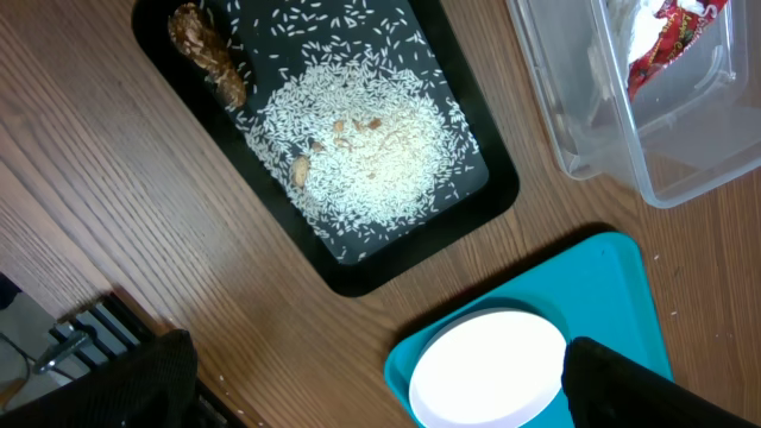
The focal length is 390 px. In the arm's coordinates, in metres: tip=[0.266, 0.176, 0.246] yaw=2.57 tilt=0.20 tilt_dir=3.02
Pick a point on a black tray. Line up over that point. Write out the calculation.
Black tray: pixel (352, 279)
Where the gripper would land: (329, 149)
Offset right in the image ≈ 0.017 m
Offset up in the image ≈ -0.124 m
Image right, in the arm's axes = (cos(yaw), sin(yaw)) = (cos(2.57), sin(2.57)) = (-0.841, 0.541)
Image up, in the arm's axes = (-sin(yaw), cos(yaw)) = (-0.541, -0.841)
Move = offset right * image right + offset up * image up = 0.017 * (-0.841, 0.541) + (-0.124) * (-0.541, -0.841) = (0.053, 0.113) m
New position = tip + move = (0.266, 0.176) + (0.053, 0.113) = (0.319, 0.289) m
Length of the move = sqrt(0.053^2 + 0.113^2) = 0.125 m
Already lined up (within 0.02 m)? 0.125 >= 0.02, so no
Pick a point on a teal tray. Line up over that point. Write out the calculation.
Teal tray: pixel (585, 289)
Where the gripper would land: (329, 149)
Offset right in the image ≈ 0.279 m
Offset up in the image ≈ -0.166 m
Image right, in the arm's axes = (cos(yaw), sin(yaw)) = (cos(2.57), sin(2.57)) = (-0.841, 0.541)
Image up, in the arm's axes = (-sin(yaw), cos(yaw)) = (-0.541, -0.841)
Move = offset right * image right + offset up * image up = 0.279 * (-0.841, 0.541) + (-0.166) * (-0.541, -0.841) = (-0.145, 0.291) m
New position = tip + move = (0.266, 0.176) + (-0.145, 0.291) = (0.121, 0.467) m
Length of the move = sqrt((-0.145)^2 + 0.291^2) = 0.325 m
Already lined up (within 0.02 m)? 0.325 >= 0.02, so no
